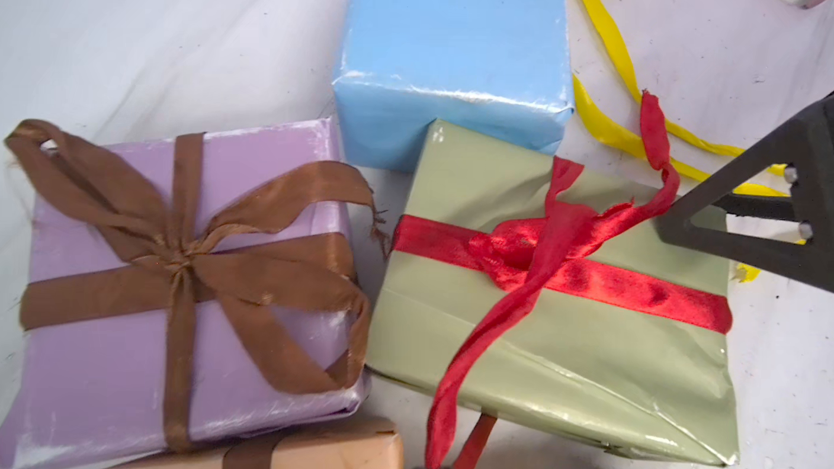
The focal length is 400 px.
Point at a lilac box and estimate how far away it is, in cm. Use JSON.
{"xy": [83, 416], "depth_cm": 15.6}
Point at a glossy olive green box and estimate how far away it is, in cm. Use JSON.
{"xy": [600, 374], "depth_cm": 18.4}
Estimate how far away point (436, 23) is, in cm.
22.3
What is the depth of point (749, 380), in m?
0.257
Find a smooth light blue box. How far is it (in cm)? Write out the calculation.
Position in the image: (454, 43)
Opposite edges: (343, 42), (567, 42)
Size in pixels = 567 − 343 = 224 px
Real size ≈ 12.5 cm
Distance = focal length × real size ÷ size in pixels = 400 × 12.5 ÷ 224 = 22.3 cm
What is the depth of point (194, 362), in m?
0.165
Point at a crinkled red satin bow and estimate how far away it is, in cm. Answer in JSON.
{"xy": [533, 253], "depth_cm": 19.6}
